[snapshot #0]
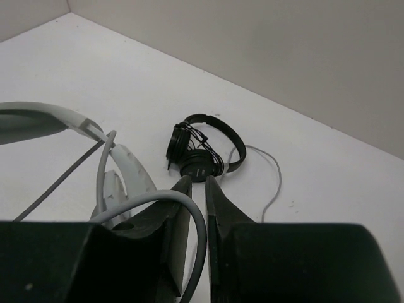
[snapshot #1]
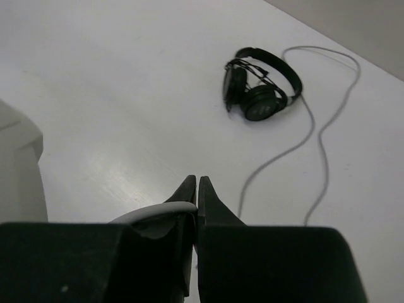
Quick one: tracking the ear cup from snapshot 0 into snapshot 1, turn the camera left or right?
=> Right
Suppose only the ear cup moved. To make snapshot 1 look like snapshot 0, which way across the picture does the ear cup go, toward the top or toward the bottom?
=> Toward the bottom
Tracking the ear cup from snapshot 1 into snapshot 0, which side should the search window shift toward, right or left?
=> Left
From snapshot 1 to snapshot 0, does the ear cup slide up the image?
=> No
